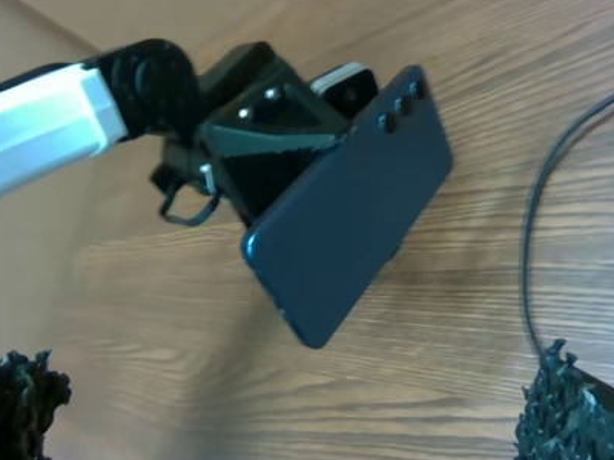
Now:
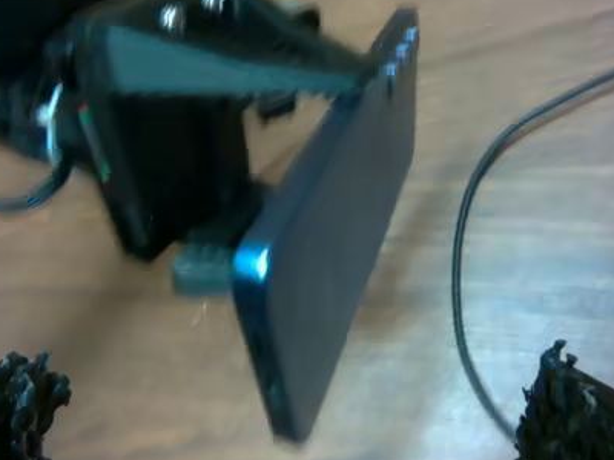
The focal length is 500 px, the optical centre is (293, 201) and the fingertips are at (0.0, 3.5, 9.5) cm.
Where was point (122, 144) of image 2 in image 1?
[234, 184]
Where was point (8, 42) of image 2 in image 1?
[183, 131]
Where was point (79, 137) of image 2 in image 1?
[218, 175]
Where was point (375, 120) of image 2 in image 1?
[376, 151]
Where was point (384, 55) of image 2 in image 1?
[377, 111]
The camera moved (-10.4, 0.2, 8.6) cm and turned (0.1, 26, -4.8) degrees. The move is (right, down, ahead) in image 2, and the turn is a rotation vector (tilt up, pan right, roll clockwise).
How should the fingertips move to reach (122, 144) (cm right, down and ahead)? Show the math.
In image 1: (234, 184)
Lens distortion: small
Corrected for the turn = (234, 184) rotated by (-0.1, -26, 4.8) degrees = (-26, 165)
Parallax in x = -26 - 122 = -148 px
Pixels from centre = -26 - 293 = -319 px
Depth = (focal length * move right - pixels from centre * move ahead) / parallax = (500 * (-10.4) - (-319) * 8.6) / (-148) = (-5200 - (-2743.4)) / (-148) = -2456.6 / (-148) = 16.6 cm
Right of the camera = (x - centre x) * depth / focal length = (122 - 293) * 16.6 / 500 = -5.7 cm
Down from the camera = (y - centre y) * depth / focal length = (144 - 201) * 16.6 / 500 = -1.9 cm
From the fingertips = (right, down, depth) - fingertips = (-5.7, -1.9, 16.6) - (0.0, 3.5, 9.5) = (-5.7, -5.4, 7.1) cm
Between the fingers? no
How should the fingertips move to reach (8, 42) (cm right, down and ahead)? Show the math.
In image 1: (183, 131)
Lens distortion: small
Corrected for the turn = (183, 131) rotated by (-0.1, -26, 4.8) degrees = (-94, 93)
Parallax in x = -94 - 8 = -102 px
Pixels from centre = -94 - 293 = -387 px
Depth = (focal length * move right - pixels from centre * move ahead) / parallax = (500 * (-10.4) - (-387) * 8.6) / (-102) = (-5200 - (-3328.2)) / (-102) = -1871.8 / (-102) = 18.4 cm
Right of the camera = (x - centre x) * depth / focal length = (8 - 293) * 18.4 / 500 = -10.5 cm
Down from the camera = (y - centre y) * depth / focal length = (42 - 201) * 18.4 / 500 = -5.9 cm
From the fingertips = (right, down, depth) - fingertips = (-10.5, -5.9, 18.4) - (0.0, 3.5, 9.5) = (-10.5, -9.4, 8.9) cm
Between the fingers? no
